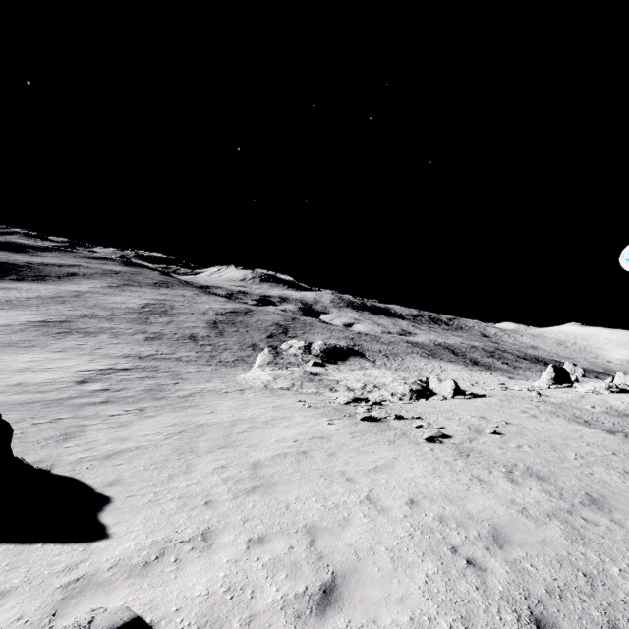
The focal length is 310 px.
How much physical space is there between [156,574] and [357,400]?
22511 mm

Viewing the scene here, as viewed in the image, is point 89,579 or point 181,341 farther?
point 181,341

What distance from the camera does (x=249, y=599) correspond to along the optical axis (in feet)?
16.1

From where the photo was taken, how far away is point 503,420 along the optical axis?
59.5 ft

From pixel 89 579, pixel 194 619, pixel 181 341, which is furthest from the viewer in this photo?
pixel 181 341

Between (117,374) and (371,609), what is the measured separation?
3029 centimetres

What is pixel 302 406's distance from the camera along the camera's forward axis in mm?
22500

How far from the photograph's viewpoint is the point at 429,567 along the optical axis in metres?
5.71

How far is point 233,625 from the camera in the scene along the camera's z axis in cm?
441

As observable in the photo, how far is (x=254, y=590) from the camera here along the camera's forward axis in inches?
200

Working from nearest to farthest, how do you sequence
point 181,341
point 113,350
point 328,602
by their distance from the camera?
point 328,602
point 113,350
point 181,341

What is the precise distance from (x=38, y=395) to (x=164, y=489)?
1657cm

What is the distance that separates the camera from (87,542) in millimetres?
6250

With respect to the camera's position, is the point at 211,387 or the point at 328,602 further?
the point at 211,387

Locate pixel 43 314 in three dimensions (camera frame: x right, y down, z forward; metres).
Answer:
(-50.34, 0.09, 58.47)

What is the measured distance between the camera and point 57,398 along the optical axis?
1894 centimetres

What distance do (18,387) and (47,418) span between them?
8614mm

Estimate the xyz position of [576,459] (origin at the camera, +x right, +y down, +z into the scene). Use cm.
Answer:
(1027, 569, 1234)

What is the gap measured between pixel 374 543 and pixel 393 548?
383 millimetres

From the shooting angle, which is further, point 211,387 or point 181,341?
point 181,341

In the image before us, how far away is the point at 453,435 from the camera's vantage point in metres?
15.2

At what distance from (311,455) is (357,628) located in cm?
745

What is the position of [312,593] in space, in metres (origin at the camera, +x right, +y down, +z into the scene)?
(-0.04, 4.47, 5.04)
